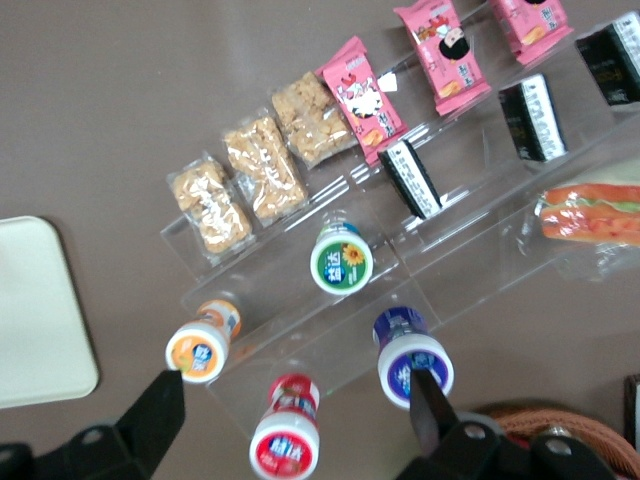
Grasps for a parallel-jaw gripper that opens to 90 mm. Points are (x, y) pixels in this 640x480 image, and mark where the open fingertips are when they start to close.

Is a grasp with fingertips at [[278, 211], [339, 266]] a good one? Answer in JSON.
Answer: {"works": false, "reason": "finger_hits_object"}

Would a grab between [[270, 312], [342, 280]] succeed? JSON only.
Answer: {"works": false, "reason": "finger_hits_object"}

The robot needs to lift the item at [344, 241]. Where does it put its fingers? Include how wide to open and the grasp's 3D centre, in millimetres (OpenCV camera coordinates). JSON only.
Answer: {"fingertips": [[302, 258], [382, 255]], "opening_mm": 76, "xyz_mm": [17, 16, 368]}

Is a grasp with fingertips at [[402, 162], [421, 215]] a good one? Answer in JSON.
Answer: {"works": false, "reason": "finger_hits_object"}

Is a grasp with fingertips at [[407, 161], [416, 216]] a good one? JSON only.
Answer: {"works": false, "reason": "finger_hits_object"}

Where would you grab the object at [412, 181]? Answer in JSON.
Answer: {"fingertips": [[384, 193], [430, 166]]}

